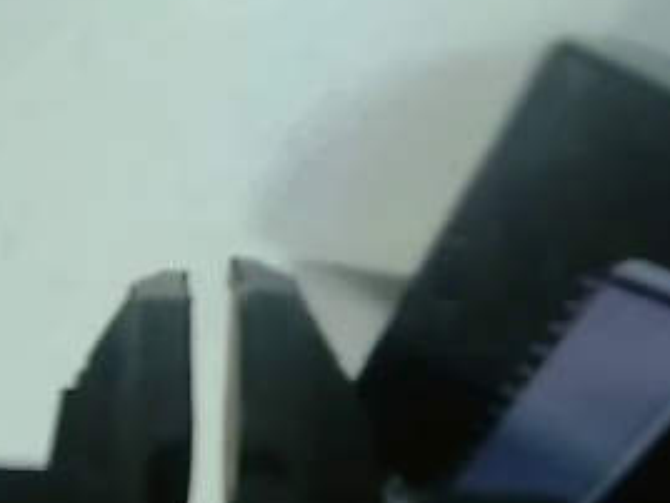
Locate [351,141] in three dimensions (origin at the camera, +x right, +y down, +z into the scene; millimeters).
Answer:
(2, -17, 120)

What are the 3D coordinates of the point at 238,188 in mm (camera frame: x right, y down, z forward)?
(-17, -11, 132)

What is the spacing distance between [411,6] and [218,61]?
0.113ft

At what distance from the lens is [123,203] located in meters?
0.146

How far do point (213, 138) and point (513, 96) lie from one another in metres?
0.051

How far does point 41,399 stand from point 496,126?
125 mm

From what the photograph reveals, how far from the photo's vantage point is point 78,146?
14.8cm

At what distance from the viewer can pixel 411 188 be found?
0.117 meters

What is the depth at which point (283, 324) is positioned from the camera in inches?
3.57

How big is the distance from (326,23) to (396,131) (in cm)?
2.0

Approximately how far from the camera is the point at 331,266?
127mm

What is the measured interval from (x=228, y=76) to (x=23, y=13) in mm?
52

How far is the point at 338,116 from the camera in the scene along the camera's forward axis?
0.120 meters

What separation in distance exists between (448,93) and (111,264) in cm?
7.7

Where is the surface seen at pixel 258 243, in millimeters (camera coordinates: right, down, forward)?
(-14, -1, 132)

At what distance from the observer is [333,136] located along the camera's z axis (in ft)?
0.399

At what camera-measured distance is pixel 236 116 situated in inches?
5.09

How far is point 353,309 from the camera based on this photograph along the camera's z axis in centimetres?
12.6
